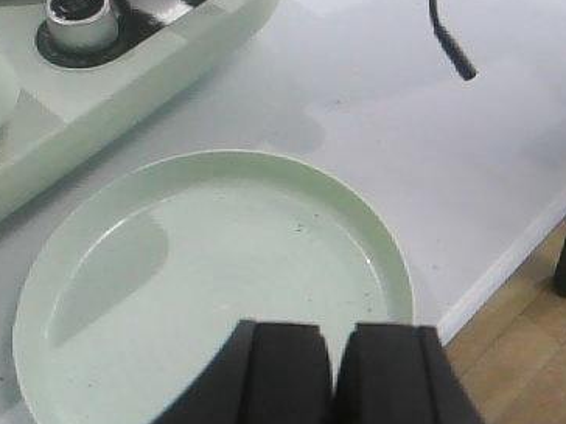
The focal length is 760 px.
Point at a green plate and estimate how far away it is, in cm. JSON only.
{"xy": [207, 239], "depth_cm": 39.9}
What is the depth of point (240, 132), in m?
0.450
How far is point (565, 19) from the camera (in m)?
0.517
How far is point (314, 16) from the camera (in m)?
0.511
